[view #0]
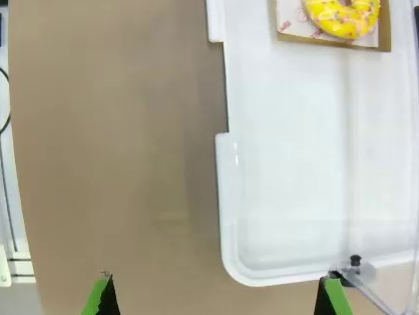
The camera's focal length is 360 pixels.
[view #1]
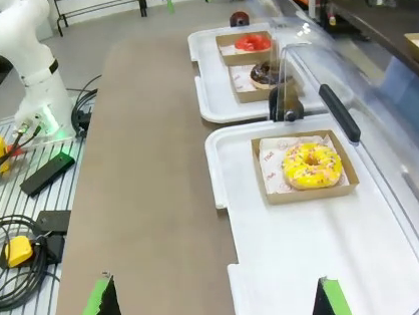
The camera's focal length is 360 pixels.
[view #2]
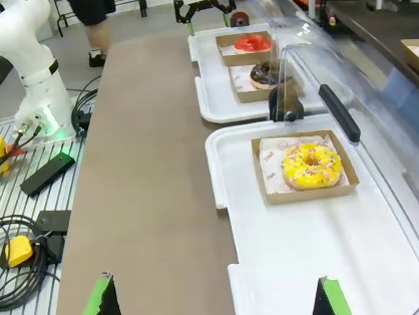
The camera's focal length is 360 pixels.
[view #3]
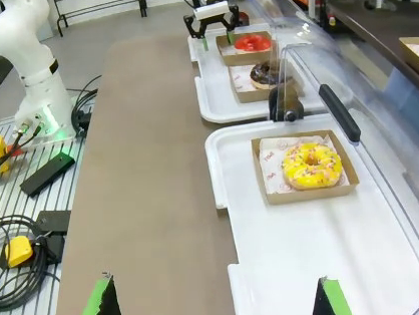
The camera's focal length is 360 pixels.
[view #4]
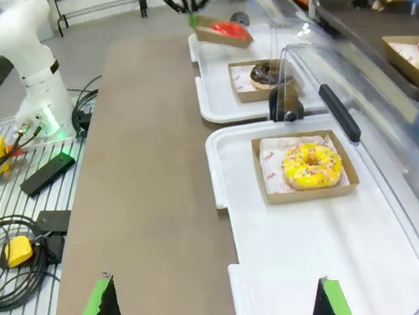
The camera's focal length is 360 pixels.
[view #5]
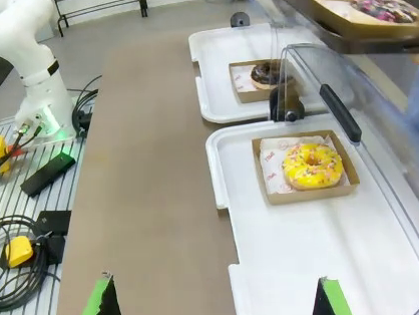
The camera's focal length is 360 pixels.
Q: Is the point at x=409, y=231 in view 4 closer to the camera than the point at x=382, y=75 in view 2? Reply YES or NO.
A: YES
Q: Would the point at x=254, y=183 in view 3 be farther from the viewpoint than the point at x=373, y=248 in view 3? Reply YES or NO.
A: YES
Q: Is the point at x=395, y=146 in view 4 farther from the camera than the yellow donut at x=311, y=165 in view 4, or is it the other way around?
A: The yellow donut at x=311, y=165 in view 4
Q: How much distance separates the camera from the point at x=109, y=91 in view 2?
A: ~33.9 inches
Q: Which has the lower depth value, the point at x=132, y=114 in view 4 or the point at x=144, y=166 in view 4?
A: The point at x=144, y=166 in view 4
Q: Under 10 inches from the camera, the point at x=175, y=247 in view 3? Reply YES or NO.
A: NO
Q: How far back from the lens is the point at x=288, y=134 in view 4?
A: ~24.1 inches
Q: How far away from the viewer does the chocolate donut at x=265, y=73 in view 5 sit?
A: ~30.3 inches
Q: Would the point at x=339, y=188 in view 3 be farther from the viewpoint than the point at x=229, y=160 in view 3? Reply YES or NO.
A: NO
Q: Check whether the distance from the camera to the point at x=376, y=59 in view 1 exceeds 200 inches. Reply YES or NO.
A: NO
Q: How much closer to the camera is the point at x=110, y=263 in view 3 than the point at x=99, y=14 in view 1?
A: 132.8 inches
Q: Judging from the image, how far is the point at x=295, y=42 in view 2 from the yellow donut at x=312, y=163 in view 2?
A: ~7.6 inches
